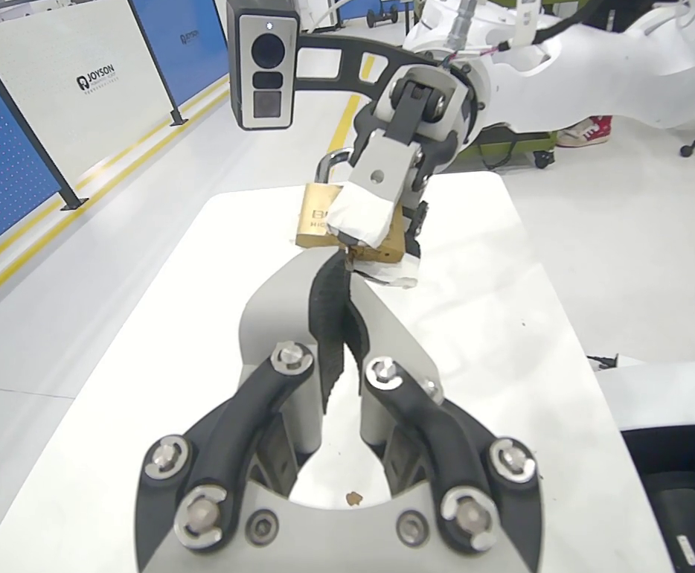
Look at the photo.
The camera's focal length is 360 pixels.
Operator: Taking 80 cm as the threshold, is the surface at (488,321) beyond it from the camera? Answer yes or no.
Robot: no
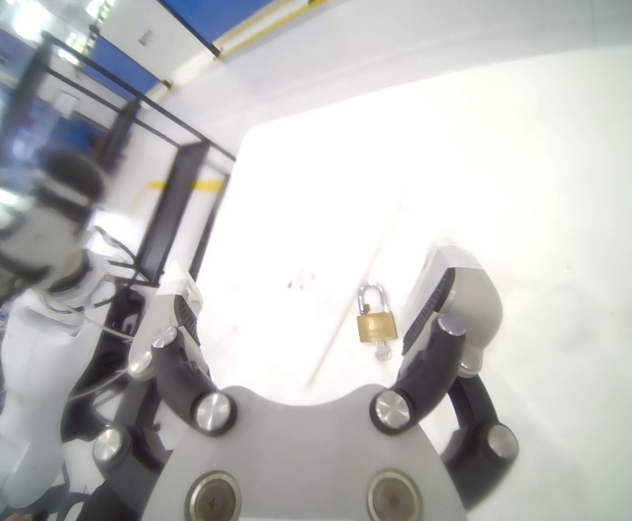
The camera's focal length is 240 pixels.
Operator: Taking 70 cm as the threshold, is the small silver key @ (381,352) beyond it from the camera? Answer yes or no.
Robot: no
